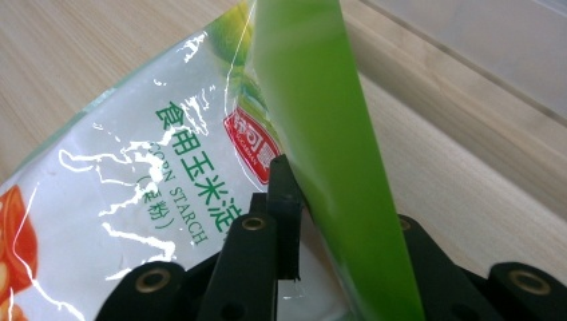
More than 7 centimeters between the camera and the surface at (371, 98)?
yes
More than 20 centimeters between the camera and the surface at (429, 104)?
no
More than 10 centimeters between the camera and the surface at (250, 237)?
no
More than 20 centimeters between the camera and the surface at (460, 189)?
no
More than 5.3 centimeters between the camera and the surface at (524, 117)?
yes
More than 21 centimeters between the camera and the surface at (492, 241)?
no
